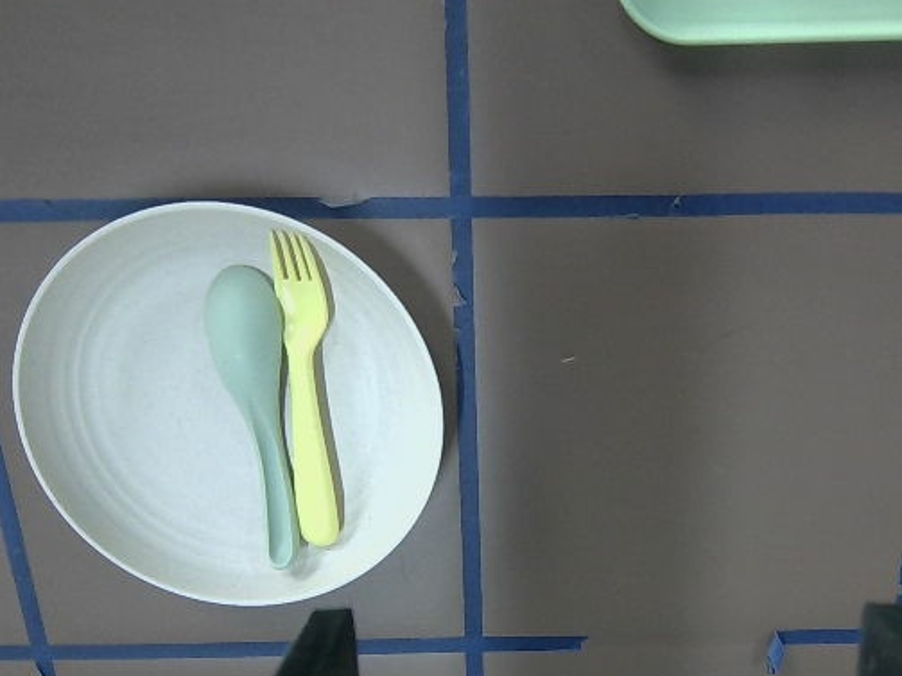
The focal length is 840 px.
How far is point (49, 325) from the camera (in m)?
0.399
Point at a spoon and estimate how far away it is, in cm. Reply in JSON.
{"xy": [257, 402], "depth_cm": 40.9}
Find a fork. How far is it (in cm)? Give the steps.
Location: (311, 402)
Edges: (297, 233), (325, 546)
Size in the image = √((325 - 297)² + (546 - 233)²) = 314 px
Actual size ≈ 15.6 cm
Distance from the camera = focal length × actual size / size in the image = 840 × 15.6 / 314 = 41.7 cm
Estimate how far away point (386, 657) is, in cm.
47.2
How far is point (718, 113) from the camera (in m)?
0.379
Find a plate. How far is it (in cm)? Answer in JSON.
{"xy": [126, 416], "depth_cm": 42.0}
